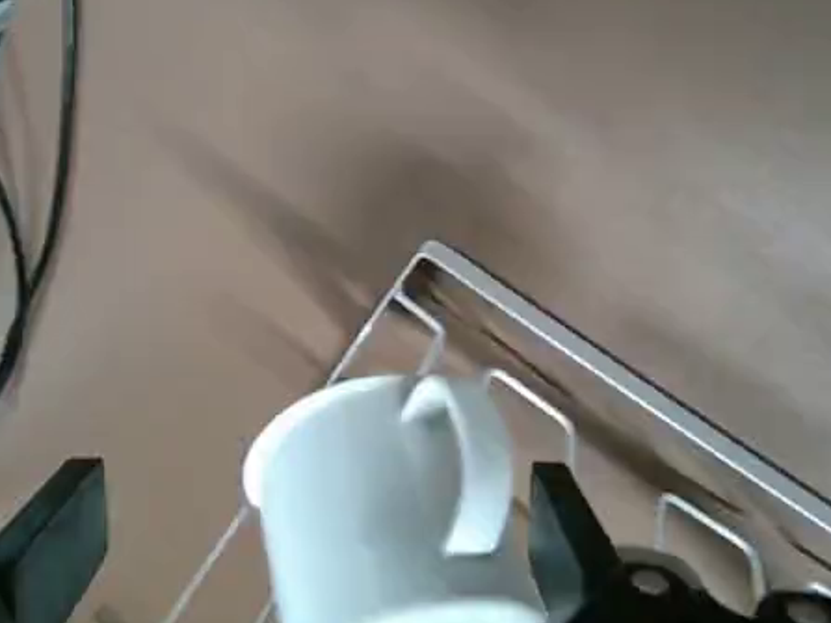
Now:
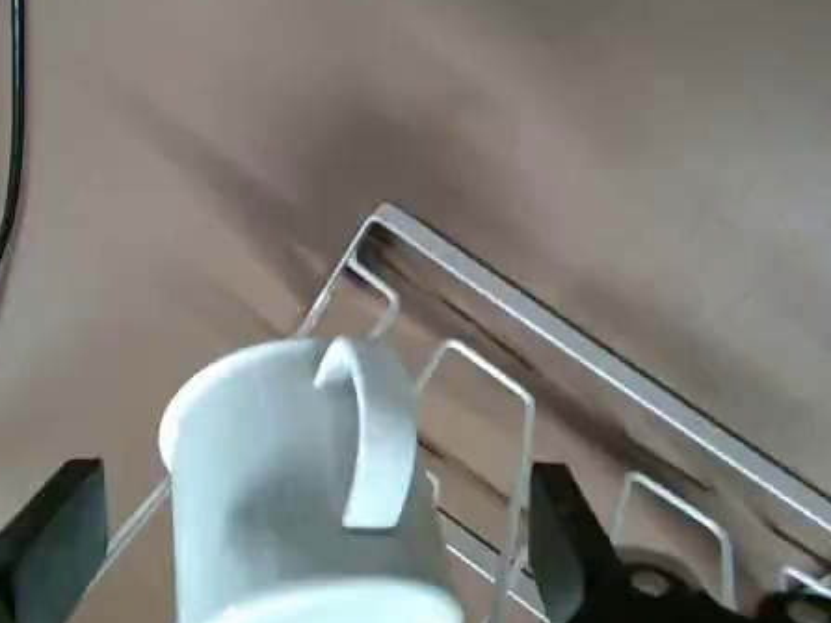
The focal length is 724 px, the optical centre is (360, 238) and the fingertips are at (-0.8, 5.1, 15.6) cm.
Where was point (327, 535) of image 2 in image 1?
[427, 561]
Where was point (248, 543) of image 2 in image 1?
[354, 574]
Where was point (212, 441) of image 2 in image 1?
[308, 477]
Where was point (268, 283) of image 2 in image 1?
[313, 316]
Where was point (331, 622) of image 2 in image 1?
out of view
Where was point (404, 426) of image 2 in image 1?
[501, 460]
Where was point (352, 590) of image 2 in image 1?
[453, 611]
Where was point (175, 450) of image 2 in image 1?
[264, 485]
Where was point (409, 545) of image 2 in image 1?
[503, 568]
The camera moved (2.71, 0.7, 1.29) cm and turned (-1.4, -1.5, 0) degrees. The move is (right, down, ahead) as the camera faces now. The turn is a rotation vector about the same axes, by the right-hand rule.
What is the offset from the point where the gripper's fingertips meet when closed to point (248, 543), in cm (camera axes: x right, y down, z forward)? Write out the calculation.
In image 1: (354, 574)
Lens distortion: small
Corrected for the turn = (354, 574) rotated by (1.4, 1.5, 0) degrees = (373, 553)
Shift in x = 373 - 248 = 125 px
Pixels from centre = 373 - 360 = 13 px
Depth = (focal length * move right - pixels from centre * move ahead) / shift = (724 * 2.71 - 13 * 1.29) / 125 = (1962.04 - 16.77) / 125 = 1945.27 / 125 = 15.6 cm
Right of the camera = (x - centre x) * depth / focal length = (248 - 360) * 15.6 / 724 = -2.4 cm
Down from the camera = (y - centre y) * depth / focal length = (543 - 238) * 15.6 / 724 = 6.6 cm
From the fingertips = (right, down, depth) - fingertips = (-2.4, 6.6, 15.6) - (-0.8, 5.1, 15.6) = (-1.6, 1.5, 0.0) cm
If I closed now, would that point be between the fingertips? maybe
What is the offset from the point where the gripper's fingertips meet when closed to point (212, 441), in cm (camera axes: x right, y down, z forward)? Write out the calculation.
In image 1: (308, 477)
Lens distortion: small
Corrected for the turn = (308, 477) rotated by (1.4, 1.5, 0) degrees = (327, 457)
Shift in x = 327 - 212 = 115 px
Pixels from centre = 327 - 360 = -33 px
Depth = (focal length * move right - pixels from centre * move ahead) / shift = (724 * 2.71 - (-33) * 1.29) / 115 = (1962.04 - (-42.57)) / 115 = 2004.61 / 115 = 17.4 cm
Right of the camera = (x - centre x) * depth / focal length = (212 - 360) * 17.4 / 724 = -3.6 cm
Down from the camera = (y - centre y) * depth / focal length = (441 - 238) * 17.4 / 724 = 4.9 cm
From the fingertips = (right, down, depth) - fingertips = (-3.6, 4.9, 17.4) - (-0.8, 5.1, 15.6) = (-2.8, -0.2, 1.8) cm
If I closed now, would that point be between the fingertips? no
